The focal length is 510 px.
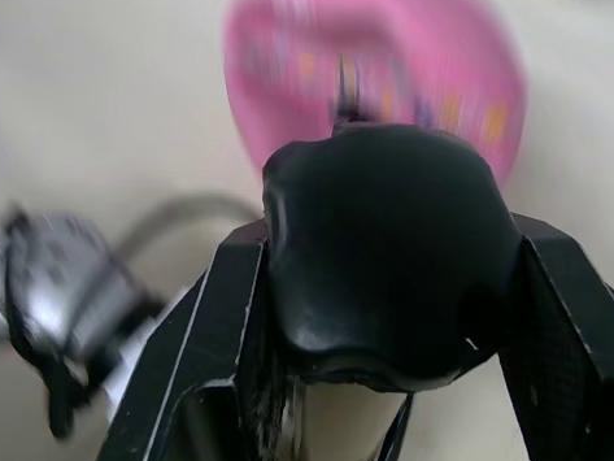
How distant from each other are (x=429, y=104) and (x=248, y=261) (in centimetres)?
21.8

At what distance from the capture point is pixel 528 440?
2.91 inches

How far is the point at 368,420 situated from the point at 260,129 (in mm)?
238

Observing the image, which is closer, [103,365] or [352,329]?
[352,329]

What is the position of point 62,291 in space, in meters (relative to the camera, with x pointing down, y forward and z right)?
(0.027, 0.238, -0.111)

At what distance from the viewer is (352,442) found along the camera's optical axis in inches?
4.29

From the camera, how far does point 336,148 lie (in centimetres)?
8.0

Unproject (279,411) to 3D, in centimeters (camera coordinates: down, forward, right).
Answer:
(2.6, 7.6, -0.4)

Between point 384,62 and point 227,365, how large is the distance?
253 millimetres

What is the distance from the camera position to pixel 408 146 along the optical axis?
8.0 centimetres

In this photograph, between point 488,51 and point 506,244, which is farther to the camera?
point 488,51

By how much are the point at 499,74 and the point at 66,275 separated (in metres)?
0.23

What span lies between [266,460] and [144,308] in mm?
197

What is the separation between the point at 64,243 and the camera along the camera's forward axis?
252 millimetres

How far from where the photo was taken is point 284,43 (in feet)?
1.02

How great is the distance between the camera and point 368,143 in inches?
3.16

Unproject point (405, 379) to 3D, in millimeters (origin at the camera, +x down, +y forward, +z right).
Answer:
(19, 65, 13)

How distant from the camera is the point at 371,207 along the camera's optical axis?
7.3 centimetres

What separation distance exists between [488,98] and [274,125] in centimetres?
12.8

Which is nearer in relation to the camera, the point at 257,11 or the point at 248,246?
the point at 248,246

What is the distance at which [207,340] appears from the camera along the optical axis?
0.205ft
